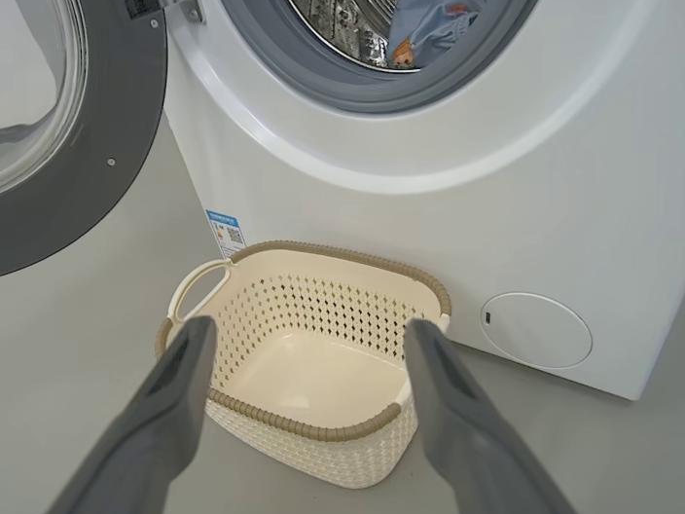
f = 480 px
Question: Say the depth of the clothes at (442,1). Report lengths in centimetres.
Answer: 45.8 cm

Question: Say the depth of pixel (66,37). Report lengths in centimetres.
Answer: 39.5 cm

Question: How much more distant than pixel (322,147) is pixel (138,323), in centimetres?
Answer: 19.1 cm

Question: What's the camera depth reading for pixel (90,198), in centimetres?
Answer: 47.3 cm

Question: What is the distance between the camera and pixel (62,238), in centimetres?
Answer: 47.4 cm

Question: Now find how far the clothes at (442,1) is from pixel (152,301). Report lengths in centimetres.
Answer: 56.9 cm

